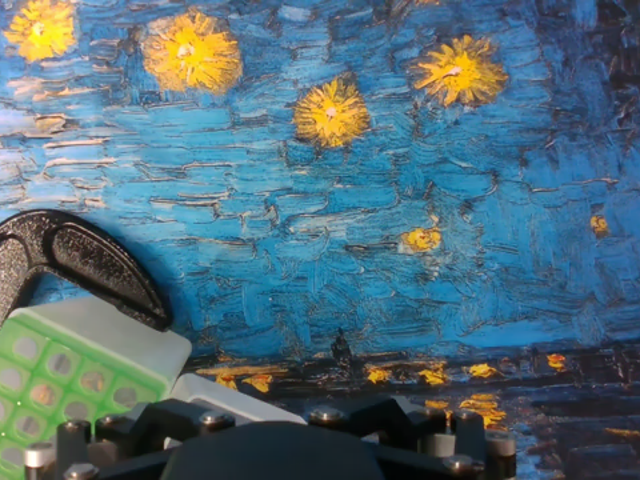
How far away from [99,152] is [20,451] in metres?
0.21

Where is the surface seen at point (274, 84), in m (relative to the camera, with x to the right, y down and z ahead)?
(-0.032, -0.109, 0.419)

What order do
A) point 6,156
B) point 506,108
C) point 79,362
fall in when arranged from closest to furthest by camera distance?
point 79,362 → point 6,156 → point 506,108

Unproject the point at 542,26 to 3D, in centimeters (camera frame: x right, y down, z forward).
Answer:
(15.5, -15.0, 43.3)

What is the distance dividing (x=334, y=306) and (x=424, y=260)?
0.234 feet

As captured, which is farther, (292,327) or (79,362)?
(292,327)

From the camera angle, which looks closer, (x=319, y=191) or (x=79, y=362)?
(x=79, y=362)

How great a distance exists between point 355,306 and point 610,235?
0.18m

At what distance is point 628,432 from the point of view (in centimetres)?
44.0

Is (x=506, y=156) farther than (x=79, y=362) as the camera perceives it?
Yes

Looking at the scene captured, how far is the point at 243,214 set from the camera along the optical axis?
0.42 meters

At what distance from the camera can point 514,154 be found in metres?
0.43

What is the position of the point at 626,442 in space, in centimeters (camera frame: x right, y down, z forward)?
(21.4, 14.2, 44.0)

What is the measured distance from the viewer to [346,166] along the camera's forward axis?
0.42 meters

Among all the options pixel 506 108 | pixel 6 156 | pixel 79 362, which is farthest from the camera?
pixel 506 108

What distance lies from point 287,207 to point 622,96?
0.25 metres

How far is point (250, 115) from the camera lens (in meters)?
0.42

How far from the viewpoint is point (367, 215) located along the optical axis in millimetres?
425

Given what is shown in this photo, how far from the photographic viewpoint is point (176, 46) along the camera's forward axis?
16.29 inches

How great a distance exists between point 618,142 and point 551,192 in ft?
0.19

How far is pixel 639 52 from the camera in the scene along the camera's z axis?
438 mm

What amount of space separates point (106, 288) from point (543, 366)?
1.011 ft

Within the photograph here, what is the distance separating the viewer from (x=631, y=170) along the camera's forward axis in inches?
17.25
